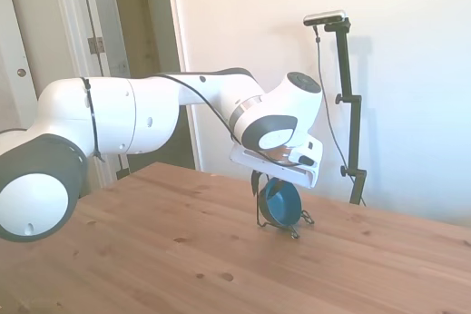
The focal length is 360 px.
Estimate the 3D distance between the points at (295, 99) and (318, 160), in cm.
16.4
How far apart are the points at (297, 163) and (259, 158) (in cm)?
8.5
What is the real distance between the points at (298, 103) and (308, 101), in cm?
1.9
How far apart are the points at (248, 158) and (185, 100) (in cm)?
23.1
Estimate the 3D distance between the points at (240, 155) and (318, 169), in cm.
16.8
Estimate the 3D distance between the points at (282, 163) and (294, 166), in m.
0.025
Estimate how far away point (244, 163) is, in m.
0.802
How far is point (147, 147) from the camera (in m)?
0.497
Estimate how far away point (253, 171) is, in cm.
81.6
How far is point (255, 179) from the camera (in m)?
0.830
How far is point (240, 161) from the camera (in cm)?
80.3
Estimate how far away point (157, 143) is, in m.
0.502
